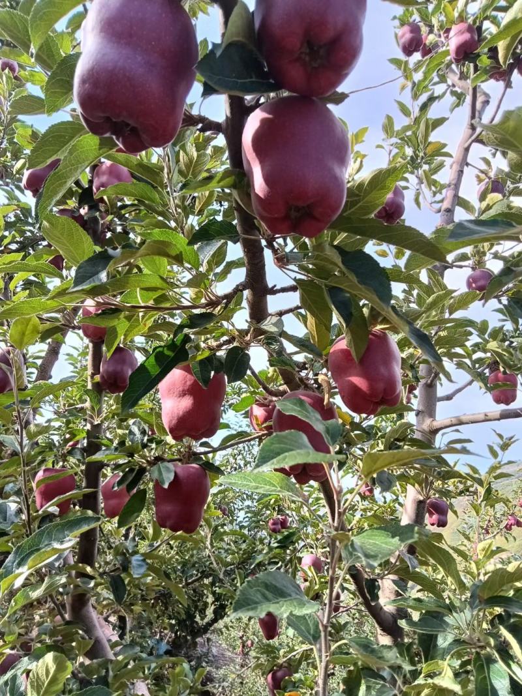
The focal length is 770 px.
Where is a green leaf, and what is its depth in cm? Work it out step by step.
Position in the image: (263, 484)
Edge pixels: (221, 477), (300, 490)
Apparent span = sqrt((300 - 221)^2 + (490 - 477)^2) = 80 px
Real span ≈ 7.5 cm
Distance = focal length * real span / apparent span = 770 * 7.5 / 80 = 72.2 cm
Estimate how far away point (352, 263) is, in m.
0.716
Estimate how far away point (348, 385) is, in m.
0.892
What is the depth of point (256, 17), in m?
0.651
